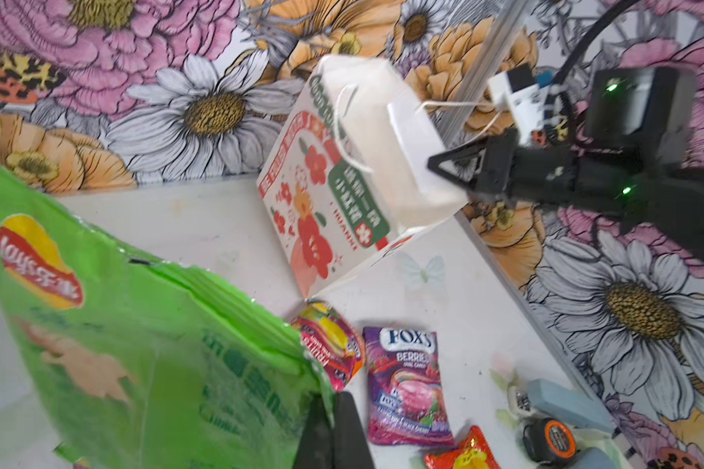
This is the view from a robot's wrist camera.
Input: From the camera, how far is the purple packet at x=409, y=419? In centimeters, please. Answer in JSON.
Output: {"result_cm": 46.9}
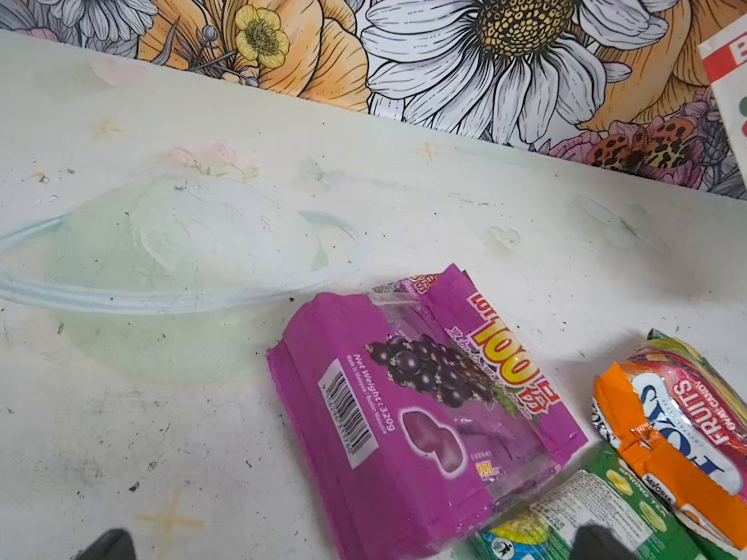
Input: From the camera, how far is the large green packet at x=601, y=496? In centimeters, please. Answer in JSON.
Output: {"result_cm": 27.8}
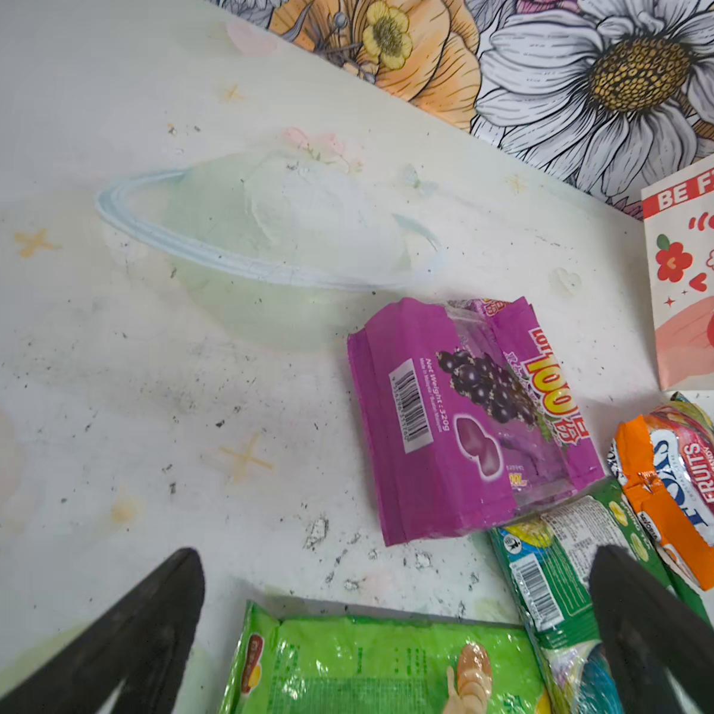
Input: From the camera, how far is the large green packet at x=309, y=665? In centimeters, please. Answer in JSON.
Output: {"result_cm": 20.2}
